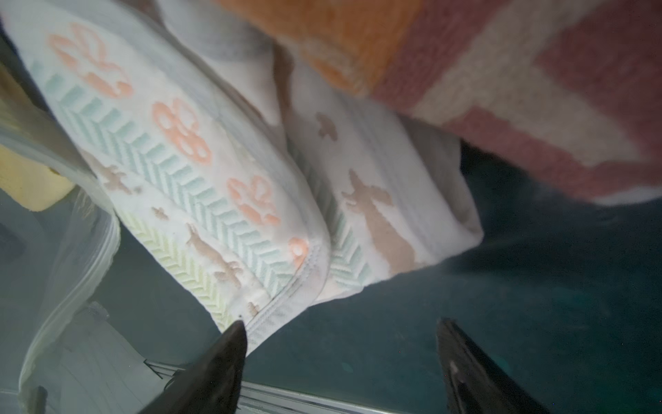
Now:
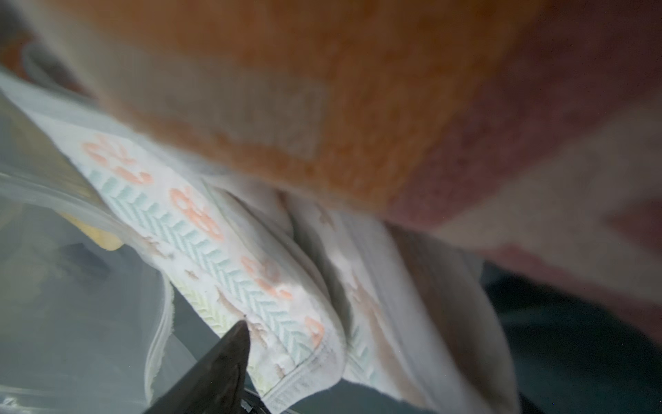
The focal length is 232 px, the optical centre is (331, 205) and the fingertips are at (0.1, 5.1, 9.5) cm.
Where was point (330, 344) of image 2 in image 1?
[314, 261]
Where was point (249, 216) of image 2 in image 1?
[250, 122]
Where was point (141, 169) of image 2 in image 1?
[120, 77]
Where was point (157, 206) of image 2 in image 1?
[131, 126]
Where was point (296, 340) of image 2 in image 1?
[274, 272]
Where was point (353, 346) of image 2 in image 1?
[341, 255]
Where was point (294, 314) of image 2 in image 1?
[277, 240]
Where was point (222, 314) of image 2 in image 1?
[190, 259]
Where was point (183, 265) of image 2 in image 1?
[151, 202]
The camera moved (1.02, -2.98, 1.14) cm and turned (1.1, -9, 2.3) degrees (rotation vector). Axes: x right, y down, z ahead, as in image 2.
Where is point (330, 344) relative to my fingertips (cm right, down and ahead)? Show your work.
In image 1: (314, 261)
Lens distortion: small
With the camera's turn undone = (314, 261) rotated by (-1.1, 9, -2.3) degrees = (353, 266)
Parallax in y = 266 - 344 = -78 px
Pixels from centre = 266 - 205 = 61 px
Depth = (focal length * move down - pixels from centre * move ahead) / parallax = (232 * (-2.98) - 61 * 1.14) / (-78) = (-691.36 - 69.54) / (-78) = -760.9 / (-78) = 9.8 cm
Right of the camera: about 0.0 cm
Down from the camera: about 5.5 cm
Offset = (right, down, depth) - fingertips = (0.0, 5.5, 9.8) - (0.1, 5.1, 9.5) = (-0.1, 0.4, 0.3) cm
Between the fingers? yes
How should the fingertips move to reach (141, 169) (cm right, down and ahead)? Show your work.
In image 1: (120, 77)
Lens distortion: small, but non-square pixels can throw off triangulation
Estimated depth: about 9.7 cm
Right of the camera = (x - centre x) * depth / focal length = (141 - 331) * 9.7 / 232 = -7.9 cm
Down from the camera = (y - centre y) * depth / focal length = (169 - 205) * 9.7 / 232 = -1.5 cm
Offset = (right, down, depth) - fingertips = (-7.9, -1.5, 9.7) - (0.1, 5.1, 9.5) = (-8.0, -6.6, 0.2) cm
Between the fingers? no
